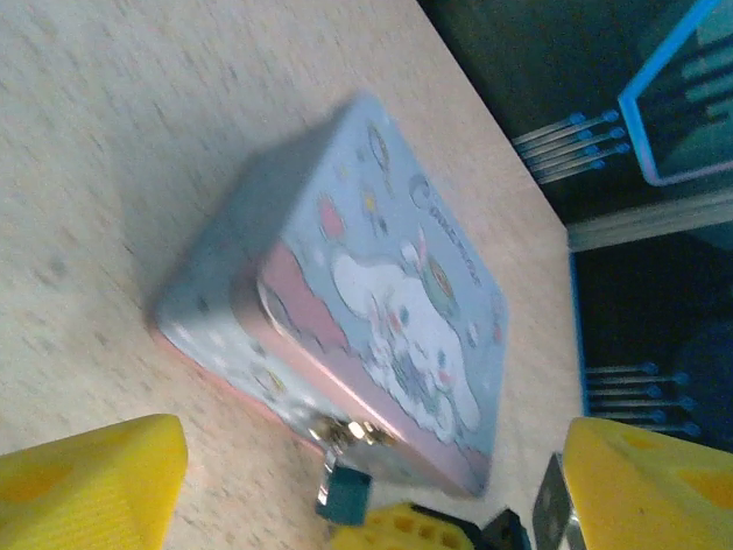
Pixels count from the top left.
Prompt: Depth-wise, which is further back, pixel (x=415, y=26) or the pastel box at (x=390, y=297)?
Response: Pixel (x=415, y=26).

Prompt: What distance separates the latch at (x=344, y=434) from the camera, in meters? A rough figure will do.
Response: 0.19 m.

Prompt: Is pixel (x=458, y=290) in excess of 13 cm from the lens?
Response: Yep.

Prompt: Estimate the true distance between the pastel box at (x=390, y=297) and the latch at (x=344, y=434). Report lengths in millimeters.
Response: 61 mm.

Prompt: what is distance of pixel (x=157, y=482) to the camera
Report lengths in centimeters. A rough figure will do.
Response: 8 cm.

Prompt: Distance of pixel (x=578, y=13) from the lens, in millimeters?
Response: 493 mm.

